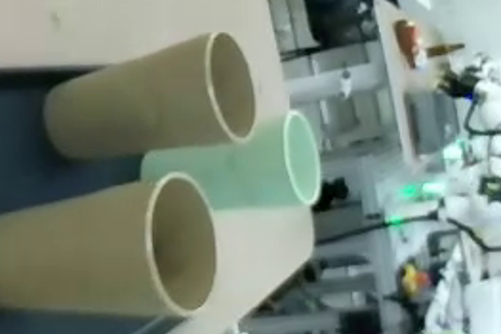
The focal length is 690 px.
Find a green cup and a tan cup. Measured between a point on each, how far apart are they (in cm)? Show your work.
Green cup: pixel (267, 170), depth ≈ 62.0 cm
Tan cup: pixel (124, 250), depth ≈ 37.5 cm
Difference in the image plane ≈ 10.4 cm
Depth difference = 62.0 − 37.5 = 24.5 cm
Distance = √(difference in the image plane² + depth difference²) = √(10.4² + 24.5²) = 26.6 cm
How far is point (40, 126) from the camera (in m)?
0.555
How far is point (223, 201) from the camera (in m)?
0.630
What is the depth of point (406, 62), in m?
2.220
